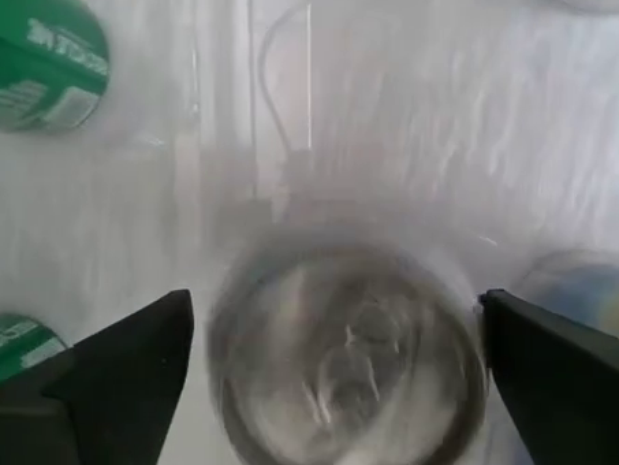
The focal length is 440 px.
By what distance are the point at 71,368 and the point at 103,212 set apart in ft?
0.54

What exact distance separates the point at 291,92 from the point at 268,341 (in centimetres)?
13.0

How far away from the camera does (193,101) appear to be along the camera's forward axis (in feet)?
0.68

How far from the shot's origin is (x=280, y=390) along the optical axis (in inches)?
4.52

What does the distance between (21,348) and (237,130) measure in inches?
5.41

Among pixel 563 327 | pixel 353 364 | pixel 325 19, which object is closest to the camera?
pixel 563 327

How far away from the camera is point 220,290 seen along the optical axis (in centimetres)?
21.9

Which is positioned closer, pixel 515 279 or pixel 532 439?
pixel 532 439

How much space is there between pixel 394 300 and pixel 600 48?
17.4 cm

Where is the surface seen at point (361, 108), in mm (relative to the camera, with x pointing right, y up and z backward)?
(24, 58, -208)

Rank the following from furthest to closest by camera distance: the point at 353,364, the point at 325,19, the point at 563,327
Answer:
the point at 325,19, the point at 353,364, the point at 563,327

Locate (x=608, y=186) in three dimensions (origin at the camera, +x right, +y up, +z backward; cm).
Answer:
(14.1, 2.2, -21.2)

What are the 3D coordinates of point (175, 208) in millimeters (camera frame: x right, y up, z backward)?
(-65, 12, -214)

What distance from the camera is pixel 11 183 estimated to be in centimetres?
21.1

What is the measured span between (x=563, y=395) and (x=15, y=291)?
0.24 metres

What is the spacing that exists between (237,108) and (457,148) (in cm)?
10.5

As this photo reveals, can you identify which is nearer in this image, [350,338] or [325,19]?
[350,338]

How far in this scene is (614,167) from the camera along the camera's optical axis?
211 millimetres

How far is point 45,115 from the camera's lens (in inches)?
6.79

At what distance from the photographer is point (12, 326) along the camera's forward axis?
0.20 metres

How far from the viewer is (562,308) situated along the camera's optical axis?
0.624ft

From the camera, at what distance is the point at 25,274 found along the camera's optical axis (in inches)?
8.54

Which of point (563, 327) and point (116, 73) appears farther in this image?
point (116, 73)
